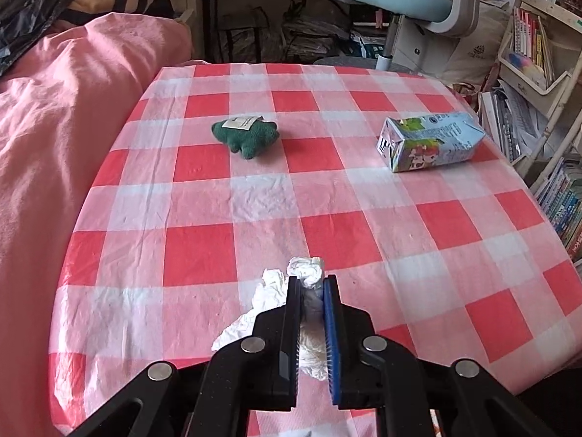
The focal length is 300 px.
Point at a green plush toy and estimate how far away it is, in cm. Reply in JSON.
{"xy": [247, 135], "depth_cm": 28.5}
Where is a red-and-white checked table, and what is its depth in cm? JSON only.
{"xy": [359, 208], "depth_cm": 26.7}
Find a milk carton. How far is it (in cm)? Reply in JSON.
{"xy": [430, 141], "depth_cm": 28.9}
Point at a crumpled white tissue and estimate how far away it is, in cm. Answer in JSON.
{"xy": [270, 298], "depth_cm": 13.7}
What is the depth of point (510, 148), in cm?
83.8
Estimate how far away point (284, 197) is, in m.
0.267
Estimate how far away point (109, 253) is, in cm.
20.3
